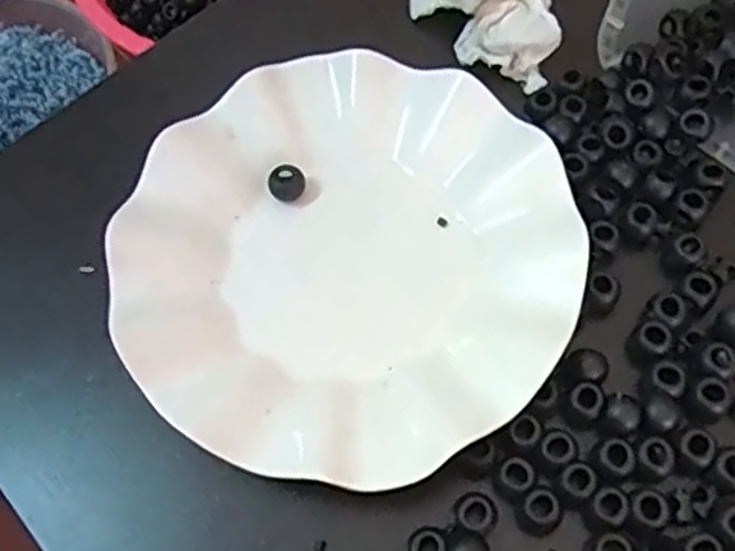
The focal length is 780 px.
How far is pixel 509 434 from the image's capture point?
27.6 centimetres

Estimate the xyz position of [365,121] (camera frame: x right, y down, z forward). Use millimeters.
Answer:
(-1, -68, 346)

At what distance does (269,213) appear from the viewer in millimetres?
336

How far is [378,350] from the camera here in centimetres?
30.7

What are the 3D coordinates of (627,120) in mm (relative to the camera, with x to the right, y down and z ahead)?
(111, -66, 329)

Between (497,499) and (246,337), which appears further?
(246,337)

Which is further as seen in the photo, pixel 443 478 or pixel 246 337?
pixel 246 337

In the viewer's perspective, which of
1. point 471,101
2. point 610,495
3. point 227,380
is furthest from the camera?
point 471,101

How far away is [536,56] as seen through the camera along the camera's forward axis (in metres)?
0.353

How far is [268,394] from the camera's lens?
0.991 ft

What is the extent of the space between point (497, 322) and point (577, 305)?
0.031 m

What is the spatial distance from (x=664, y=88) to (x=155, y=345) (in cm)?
23.6

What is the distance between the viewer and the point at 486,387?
0.926 feet

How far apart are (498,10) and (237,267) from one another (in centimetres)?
16.4

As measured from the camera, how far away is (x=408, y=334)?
30.9cm

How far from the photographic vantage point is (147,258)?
0.320 metres

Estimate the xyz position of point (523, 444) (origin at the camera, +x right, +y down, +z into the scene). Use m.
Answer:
(0.056, 0.060, 0.276)

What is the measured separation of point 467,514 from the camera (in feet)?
0.877

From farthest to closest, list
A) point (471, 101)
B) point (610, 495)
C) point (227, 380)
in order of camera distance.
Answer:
point (471, 101) → point (227, 380) → point (610, 495)

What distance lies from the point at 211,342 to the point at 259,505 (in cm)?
6.8

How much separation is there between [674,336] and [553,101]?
0.383ft

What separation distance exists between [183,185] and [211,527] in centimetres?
14.1
